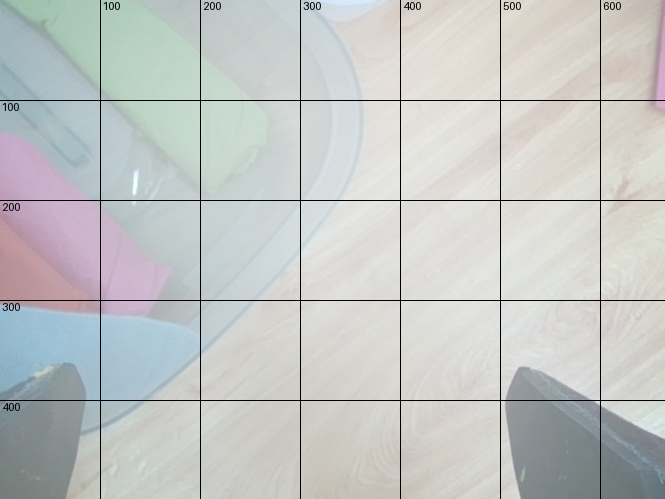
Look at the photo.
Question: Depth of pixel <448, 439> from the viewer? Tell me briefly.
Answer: Close to 40.5 cm.

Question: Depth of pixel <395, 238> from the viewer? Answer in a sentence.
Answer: Its depth is about 42.6 cm.

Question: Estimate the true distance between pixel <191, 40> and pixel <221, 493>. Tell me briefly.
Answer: Just about 25.4 cm.

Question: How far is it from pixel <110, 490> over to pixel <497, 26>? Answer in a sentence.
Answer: It comes to 33.8 cm.

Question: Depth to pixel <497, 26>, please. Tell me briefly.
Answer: Somewhere near 45.3 cm.

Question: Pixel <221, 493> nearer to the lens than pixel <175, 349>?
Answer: No

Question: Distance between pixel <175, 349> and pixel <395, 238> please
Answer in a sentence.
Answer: That's roughly 17.7 cm.

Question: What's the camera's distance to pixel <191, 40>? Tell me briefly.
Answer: 44.1 cm.

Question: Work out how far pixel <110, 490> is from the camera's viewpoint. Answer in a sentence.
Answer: I'd estimate 39.1 cm.

